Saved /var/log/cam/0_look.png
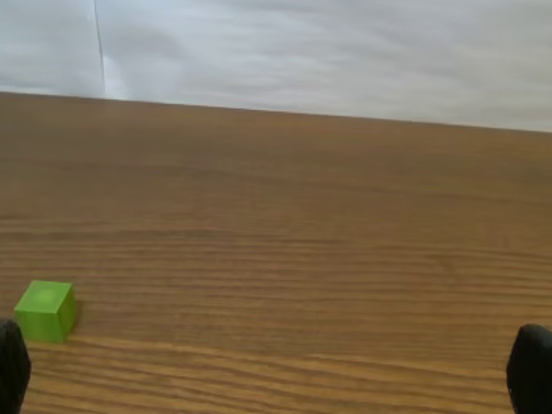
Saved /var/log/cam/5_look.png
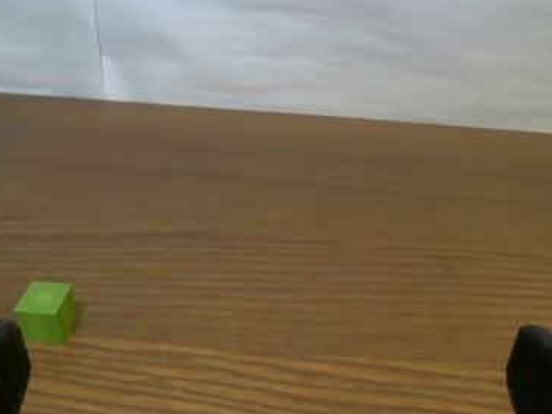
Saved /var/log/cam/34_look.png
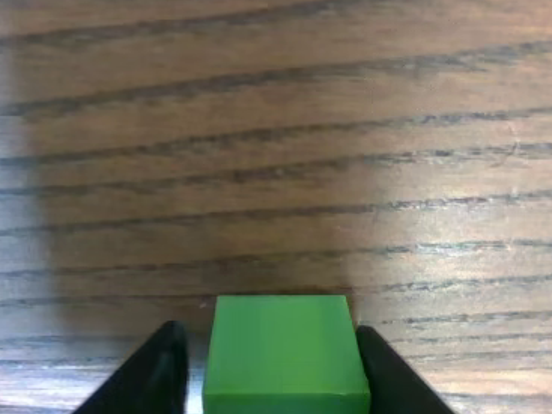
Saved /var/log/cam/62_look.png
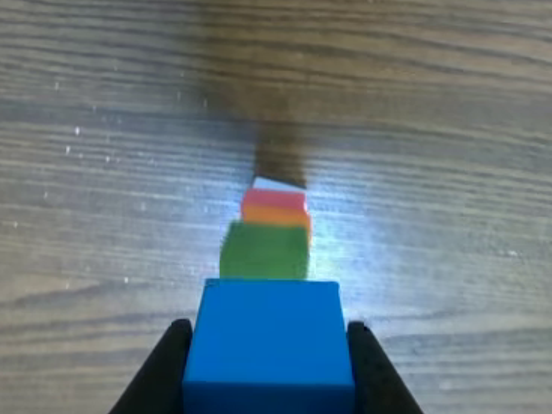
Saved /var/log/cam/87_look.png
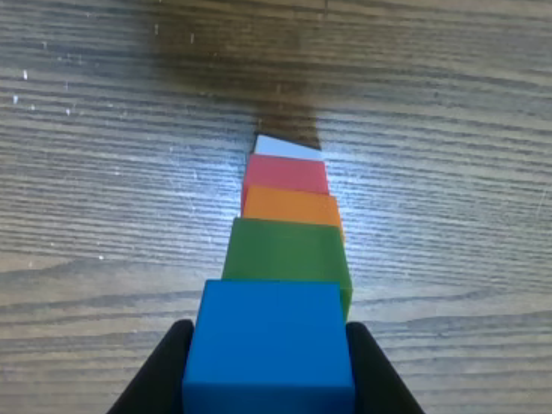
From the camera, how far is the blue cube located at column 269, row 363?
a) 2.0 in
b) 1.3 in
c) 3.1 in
c
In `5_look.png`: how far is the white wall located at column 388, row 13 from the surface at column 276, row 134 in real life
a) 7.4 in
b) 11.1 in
a
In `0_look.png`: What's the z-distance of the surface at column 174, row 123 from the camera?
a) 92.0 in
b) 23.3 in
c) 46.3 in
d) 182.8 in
b
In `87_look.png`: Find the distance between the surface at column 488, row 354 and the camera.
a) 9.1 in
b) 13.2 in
a
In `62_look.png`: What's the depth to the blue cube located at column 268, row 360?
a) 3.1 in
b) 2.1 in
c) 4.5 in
a
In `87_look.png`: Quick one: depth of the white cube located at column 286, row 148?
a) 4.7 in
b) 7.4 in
b
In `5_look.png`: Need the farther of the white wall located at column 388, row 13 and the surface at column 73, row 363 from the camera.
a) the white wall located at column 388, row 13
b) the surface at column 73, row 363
a
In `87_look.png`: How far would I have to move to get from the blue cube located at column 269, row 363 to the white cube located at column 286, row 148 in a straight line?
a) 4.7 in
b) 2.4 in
a
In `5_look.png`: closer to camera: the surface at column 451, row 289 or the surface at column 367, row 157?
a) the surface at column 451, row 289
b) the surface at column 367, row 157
a
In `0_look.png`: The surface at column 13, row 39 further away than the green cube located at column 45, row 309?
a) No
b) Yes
b
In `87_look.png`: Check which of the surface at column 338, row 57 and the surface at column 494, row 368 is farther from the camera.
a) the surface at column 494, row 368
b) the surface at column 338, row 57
a
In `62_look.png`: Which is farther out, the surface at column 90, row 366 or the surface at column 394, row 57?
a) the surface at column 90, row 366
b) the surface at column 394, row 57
a
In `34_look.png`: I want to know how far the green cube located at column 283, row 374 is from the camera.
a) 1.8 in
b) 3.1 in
b
